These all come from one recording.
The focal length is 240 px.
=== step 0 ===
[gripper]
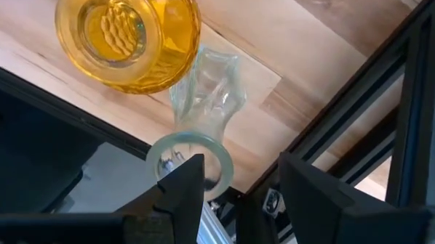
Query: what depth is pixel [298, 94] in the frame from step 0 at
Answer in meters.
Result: 0.210
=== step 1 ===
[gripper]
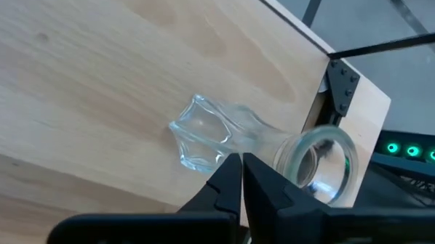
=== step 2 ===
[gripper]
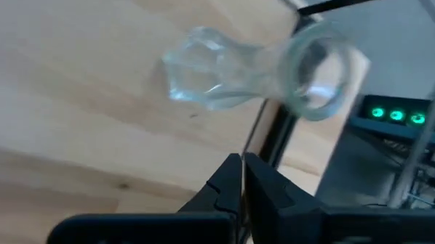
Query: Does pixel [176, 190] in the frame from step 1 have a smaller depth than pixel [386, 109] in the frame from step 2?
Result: yes
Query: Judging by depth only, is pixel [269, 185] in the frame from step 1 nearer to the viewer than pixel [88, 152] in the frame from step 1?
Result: yes
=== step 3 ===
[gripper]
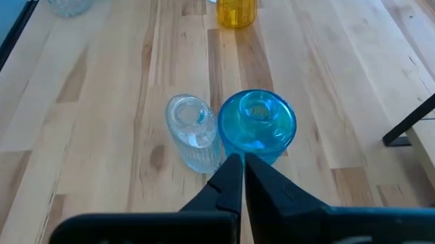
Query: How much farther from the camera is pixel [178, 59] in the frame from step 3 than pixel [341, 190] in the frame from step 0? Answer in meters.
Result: 0.289
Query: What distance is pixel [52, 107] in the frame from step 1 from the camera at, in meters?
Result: 0.159
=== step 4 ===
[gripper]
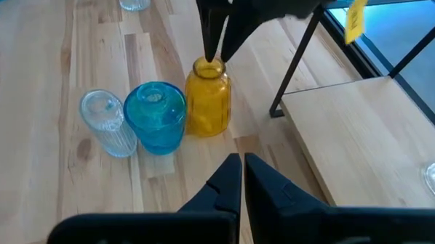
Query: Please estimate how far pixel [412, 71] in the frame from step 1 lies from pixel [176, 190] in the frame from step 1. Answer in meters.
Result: 2.307
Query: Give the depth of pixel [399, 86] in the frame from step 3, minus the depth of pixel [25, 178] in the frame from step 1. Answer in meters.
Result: 0.128
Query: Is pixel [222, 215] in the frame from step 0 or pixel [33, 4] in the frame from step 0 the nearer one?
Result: pixel [33, 4] in the frame from step 0
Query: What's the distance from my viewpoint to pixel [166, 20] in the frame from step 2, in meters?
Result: 0.179
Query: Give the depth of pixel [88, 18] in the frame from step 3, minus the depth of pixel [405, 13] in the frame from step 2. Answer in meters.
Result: -1.341
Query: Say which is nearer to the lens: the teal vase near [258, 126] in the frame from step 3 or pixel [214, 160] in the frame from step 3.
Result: teal vase near [258, 126] in the frame from step 3
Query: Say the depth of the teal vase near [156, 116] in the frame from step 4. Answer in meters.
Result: 0.251
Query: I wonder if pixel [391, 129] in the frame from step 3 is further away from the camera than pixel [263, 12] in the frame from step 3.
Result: no
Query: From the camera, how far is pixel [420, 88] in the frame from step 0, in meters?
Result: 0.137
